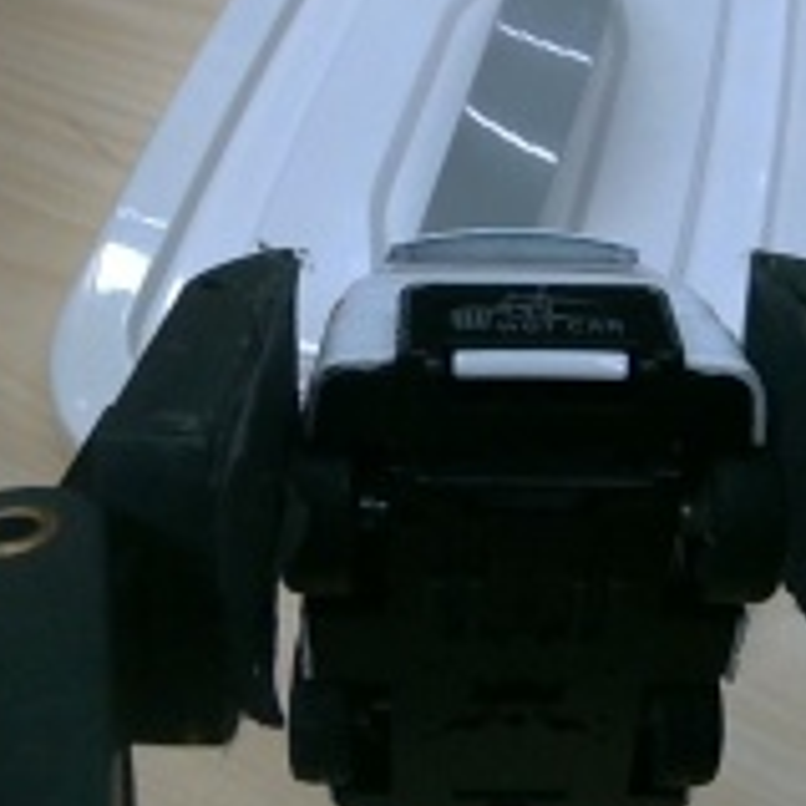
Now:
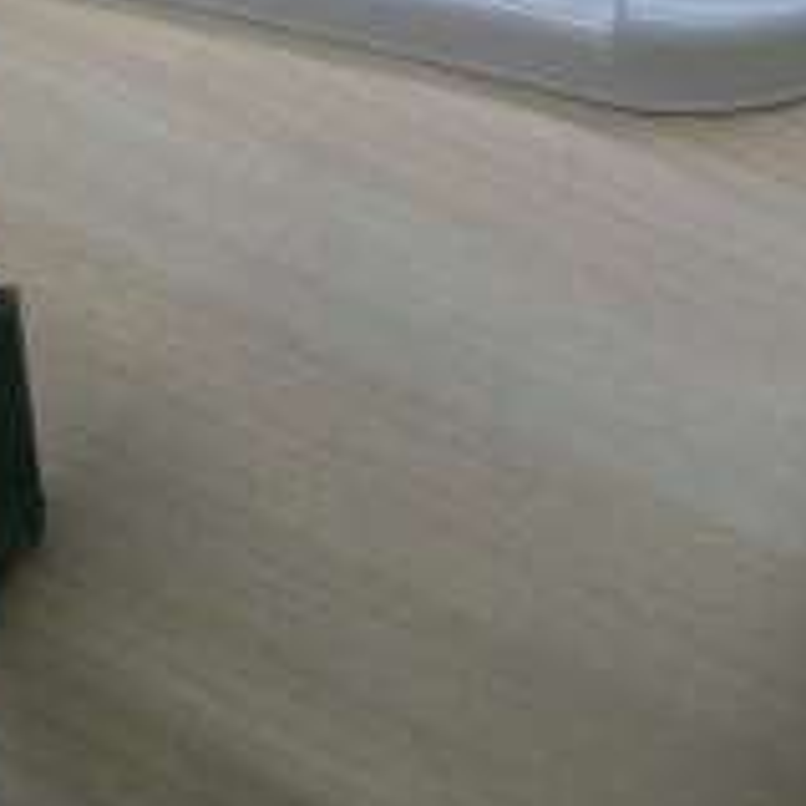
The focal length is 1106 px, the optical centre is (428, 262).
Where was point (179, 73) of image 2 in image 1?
hidden
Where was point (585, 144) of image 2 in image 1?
hidden
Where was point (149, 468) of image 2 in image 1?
out of view
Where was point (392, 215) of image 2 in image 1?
hidden
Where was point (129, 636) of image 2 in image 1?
out of view
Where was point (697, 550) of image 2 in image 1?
out of view
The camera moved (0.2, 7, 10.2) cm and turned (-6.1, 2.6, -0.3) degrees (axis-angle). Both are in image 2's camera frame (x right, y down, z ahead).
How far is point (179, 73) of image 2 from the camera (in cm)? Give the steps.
In image 1: hidden, so can't triangulate
Depth ≈ 12.3 cm
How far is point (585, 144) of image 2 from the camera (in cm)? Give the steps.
In image 1: hidden, so can't triangulate
Depth ≈ 12.1 cm
